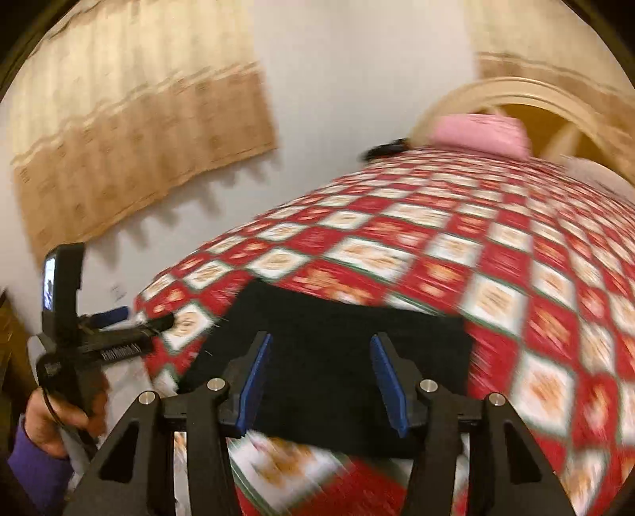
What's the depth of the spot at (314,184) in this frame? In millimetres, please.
Maybe 1750 mm.
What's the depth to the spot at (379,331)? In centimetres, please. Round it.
The depth is 22 cm.
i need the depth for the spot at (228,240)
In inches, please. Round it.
About 23 in from the camera.
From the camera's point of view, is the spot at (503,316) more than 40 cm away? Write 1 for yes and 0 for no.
0
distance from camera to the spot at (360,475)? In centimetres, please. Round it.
Approximately 14 cm.
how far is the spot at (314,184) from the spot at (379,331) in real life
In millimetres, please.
About 1692 mm apart.
